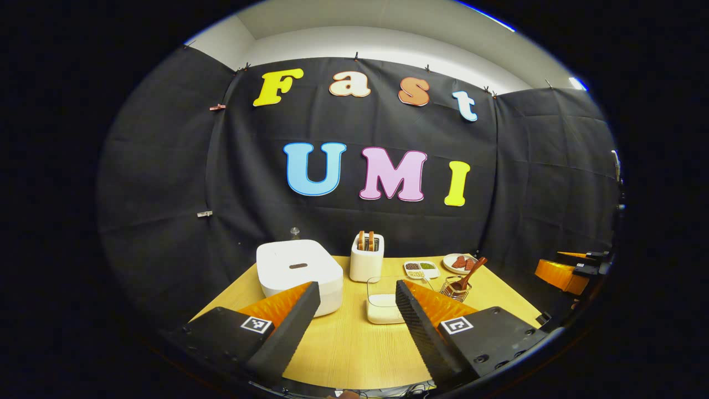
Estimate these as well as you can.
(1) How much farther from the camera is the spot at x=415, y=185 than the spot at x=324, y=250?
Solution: 12.7 in
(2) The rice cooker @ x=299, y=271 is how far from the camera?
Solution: 15.5 in
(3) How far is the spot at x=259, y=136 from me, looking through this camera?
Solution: 32.3 in
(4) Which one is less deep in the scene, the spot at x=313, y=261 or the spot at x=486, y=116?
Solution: the spot at x=313, y=261
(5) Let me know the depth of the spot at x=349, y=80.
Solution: 31.5 in
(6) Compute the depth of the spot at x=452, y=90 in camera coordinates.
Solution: 32.1 in
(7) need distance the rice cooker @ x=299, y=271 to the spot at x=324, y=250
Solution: 7.0 in
